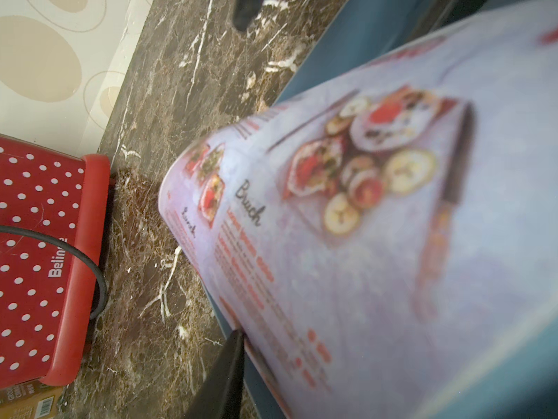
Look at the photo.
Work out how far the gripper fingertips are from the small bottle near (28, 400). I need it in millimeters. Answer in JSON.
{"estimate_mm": 400}

